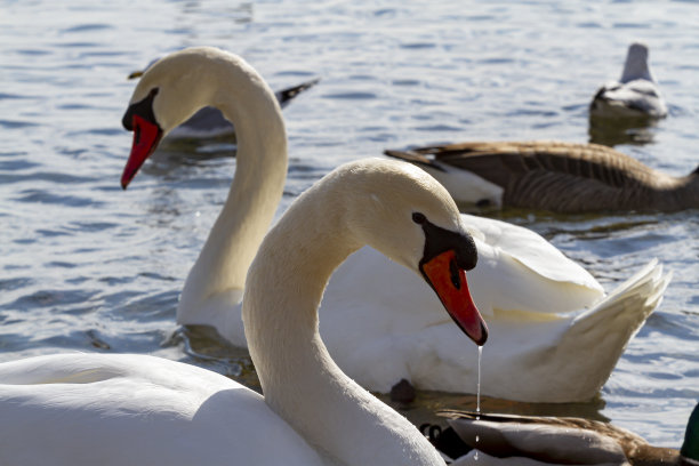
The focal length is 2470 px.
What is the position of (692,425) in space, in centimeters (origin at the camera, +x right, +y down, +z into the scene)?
(122, 69, 881)

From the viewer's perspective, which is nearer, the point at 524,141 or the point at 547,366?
the point at 547,366

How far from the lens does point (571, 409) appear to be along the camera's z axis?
10.7m

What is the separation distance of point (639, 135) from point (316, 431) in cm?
1549

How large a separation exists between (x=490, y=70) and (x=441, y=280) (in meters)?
19.3

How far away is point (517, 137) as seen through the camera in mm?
20766

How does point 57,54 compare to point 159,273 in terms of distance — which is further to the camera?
point 57,54

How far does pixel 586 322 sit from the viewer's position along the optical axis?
392 inches

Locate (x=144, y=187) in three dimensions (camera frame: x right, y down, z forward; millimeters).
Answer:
(-1516, -334, 18266)

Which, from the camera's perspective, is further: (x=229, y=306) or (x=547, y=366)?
(x=229, y=306)

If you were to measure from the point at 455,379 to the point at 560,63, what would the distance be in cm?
1652

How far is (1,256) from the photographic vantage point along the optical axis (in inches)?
573

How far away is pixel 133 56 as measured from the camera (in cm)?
2683

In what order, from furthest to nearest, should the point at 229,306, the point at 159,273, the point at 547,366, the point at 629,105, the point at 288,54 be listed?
1. the point at 288,54
2. the point at 629,105
3. the point at 159,273
4. the point at 229,306
5. the point at 547,366

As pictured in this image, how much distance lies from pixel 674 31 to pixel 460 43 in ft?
11.6

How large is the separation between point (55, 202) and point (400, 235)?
34.5 feet

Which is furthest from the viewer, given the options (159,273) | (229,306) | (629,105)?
(629,105)

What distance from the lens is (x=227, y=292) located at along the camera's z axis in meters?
12.4

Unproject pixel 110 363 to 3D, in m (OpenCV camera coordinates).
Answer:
(-0.67, 0.36, 6.87)

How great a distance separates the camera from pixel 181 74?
12.1m

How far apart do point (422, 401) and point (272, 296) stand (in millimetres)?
3866

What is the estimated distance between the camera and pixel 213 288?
12.3 m

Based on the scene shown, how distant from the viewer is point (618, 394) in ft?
36.6
